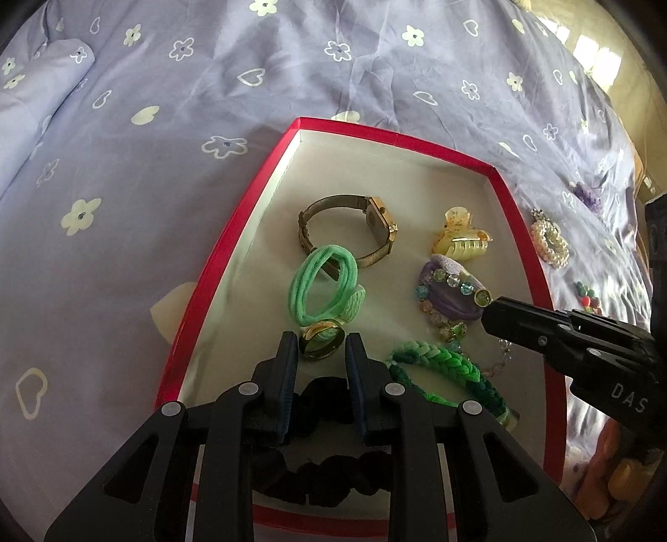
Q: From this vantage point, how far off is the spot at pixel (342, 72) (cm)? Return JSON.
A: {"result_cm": 28.6}
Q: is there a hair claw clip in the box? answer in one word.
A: yes
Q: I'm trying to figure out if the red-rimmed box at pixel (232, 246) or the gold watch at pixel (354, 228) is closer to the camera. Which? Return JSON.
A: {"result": "red-rimmed box"}
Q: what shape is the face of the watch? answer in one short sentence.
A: the watch face is rectangular.
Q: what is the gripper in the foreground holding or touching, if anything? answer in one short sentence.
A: it has a gold ring between its fingertips.
